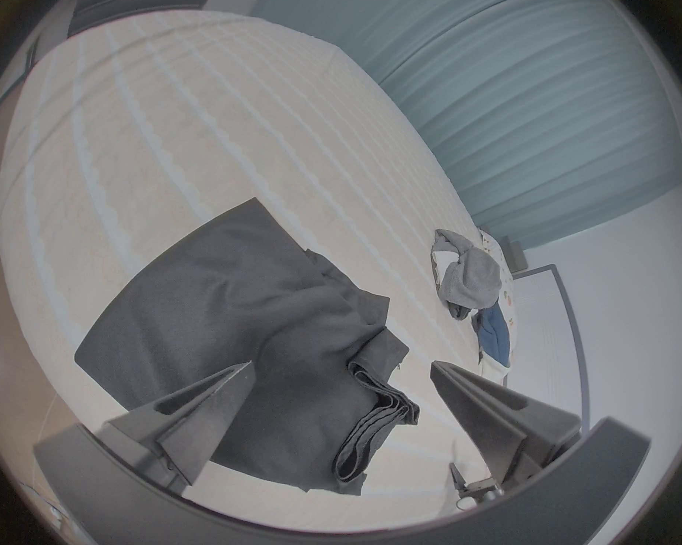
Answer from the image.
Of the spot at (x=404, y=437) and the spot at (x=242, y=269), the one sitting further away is the spot at (x=404, y=437).
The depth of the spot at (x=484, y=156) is 1010 millimeters.
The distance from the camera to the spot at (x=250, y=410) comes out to 122 millimeters.
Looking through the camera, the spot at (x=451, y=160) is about 1141 millimeters away.
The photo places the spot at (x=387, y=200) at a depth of 375 millimeters.
